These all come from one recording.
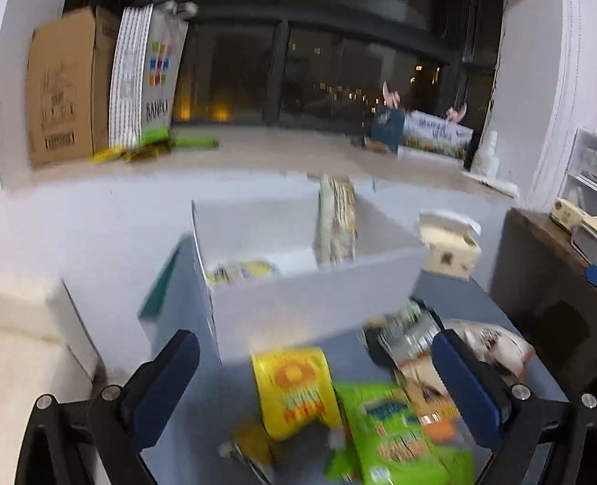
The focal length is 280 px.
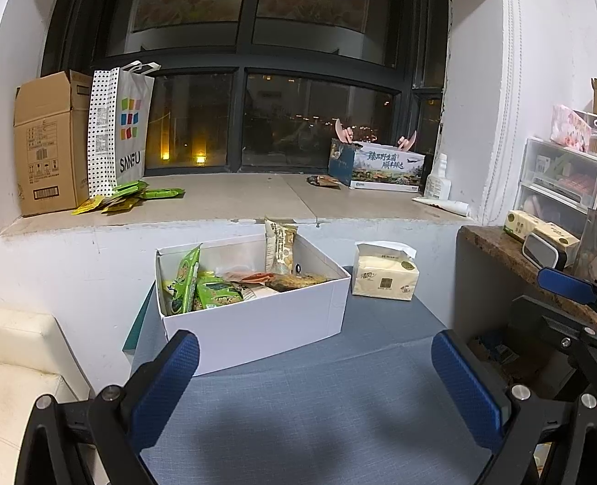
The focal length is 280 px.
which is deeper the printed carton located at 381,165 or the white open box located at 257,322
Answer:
The printed carton
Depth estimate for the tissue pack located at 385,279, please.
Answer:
0.563 metres
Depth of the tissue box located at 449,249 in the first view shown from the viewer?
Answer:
0.473 metres
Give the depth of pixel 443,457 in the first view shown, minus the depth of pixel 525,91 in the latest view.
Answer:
-0.399 metres
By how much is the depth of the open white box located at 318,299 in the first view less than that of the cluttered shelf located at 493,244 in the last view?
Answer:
0.333 metres
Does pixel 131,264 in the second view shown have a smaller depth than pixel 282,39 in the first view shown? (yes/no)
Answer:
Yes
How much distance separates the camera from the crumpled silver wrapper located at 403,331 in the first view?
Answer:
0.299 metres
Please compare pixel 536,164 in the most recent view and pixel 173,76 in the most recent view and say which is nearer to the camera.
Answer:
Pixel 536,164 in the most recent view
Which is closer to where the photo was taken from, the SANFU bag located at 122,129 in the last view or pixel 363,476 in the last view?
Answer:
Pixel 363,476 in the last view
